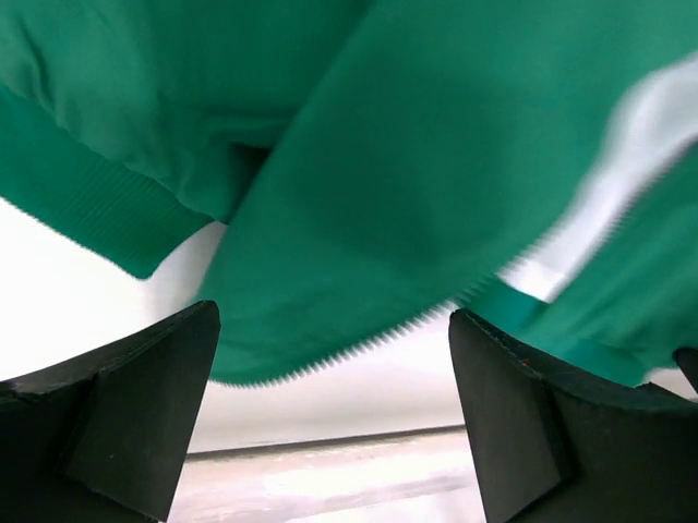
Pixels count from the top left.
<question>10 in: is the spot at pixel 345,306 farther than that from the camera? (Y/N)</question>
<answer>N</answer>
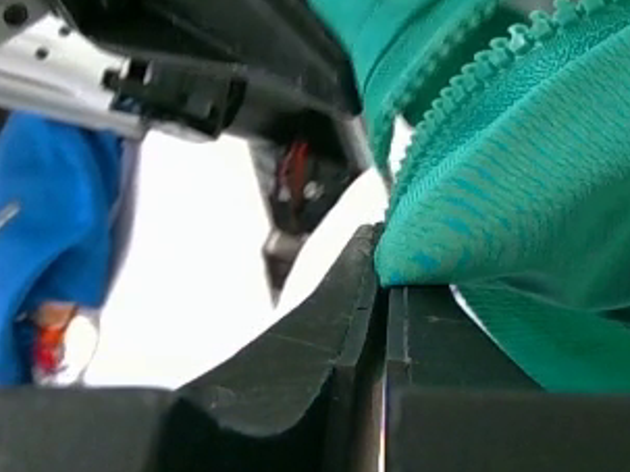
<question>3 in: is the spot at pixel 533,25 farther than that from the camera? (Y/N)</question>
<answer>Y</answer>
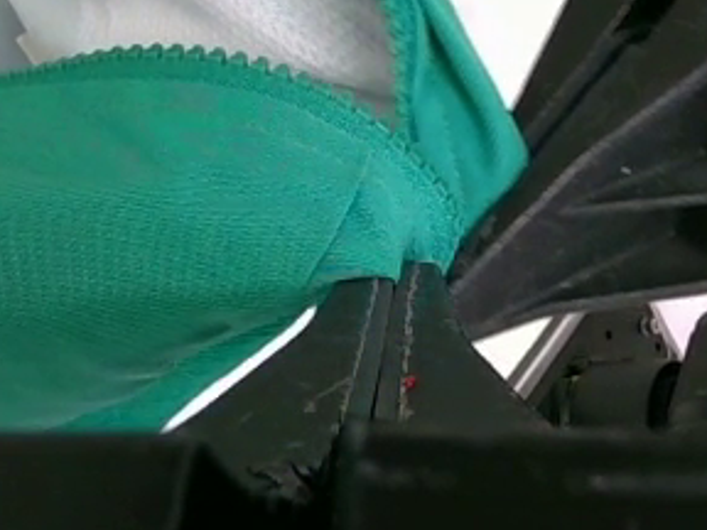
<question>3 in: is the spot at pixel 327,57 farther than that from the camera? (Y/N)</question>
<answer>Y</answer>
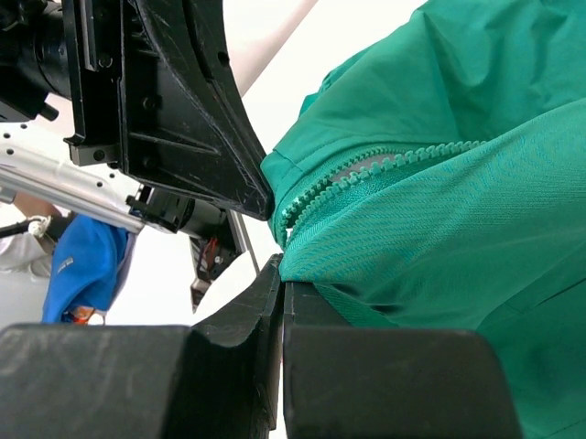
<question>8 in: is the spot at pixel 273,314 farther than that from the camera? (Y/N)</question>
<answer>N</answer>
